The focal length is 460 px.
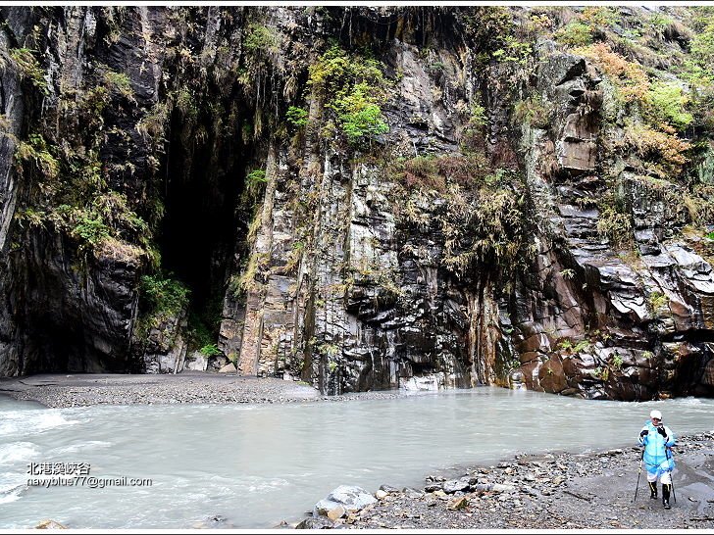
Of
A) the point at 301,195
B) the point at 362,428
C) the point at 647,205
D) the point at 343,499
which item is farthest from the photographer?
the point at 301,195

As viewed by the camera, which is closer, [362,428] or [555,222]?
[362,428]

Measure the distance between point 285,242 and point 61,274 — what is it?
7.69 metres

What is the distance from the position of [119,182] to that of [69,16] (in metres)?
5.65

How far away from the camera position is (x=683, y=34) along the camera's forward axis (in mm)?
23632

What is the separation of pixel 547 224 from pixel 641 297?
151 inches

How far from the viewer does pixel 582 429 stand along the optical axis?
9.32 metres

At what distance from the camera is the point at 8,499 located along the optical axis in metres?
5.47

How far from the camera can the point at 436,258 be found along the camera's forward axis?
16.6 metres

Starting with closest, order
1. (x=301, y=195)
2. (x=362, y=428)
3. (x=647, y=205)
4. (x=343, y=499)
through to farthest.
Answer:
1. (x=343, y=499)
2. (x=362, y=428)
3. (x=647, y=205)
4. (x=301, y=195)

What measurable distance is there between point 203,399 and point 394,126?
12.8 metres

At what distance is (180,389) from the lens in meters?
13.4

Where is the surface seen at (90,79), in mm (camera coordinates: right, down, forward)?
(-9495, -6696, 16449)

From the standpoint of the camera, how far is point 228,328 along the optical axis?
766 inches

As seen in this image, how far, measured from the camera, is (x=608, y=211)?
1521cm

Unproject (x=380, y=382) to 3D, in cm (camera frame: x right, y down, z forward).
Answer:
(73, 366, 1447)

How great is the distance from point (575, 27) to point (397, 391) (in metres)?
17.8

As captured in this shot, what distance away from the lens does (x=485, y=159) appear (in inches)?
748

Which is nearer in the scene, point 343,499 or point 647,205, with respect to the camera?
point 343,499

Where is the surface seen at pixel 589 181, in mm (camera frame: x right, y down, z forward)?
(8166, -3005, 15862)

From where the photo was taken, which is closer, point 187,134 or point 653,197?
point 653,197

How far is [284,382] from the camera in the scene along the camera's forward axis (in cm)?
1506

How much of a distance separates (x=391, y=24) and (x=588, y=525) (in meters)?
20.7
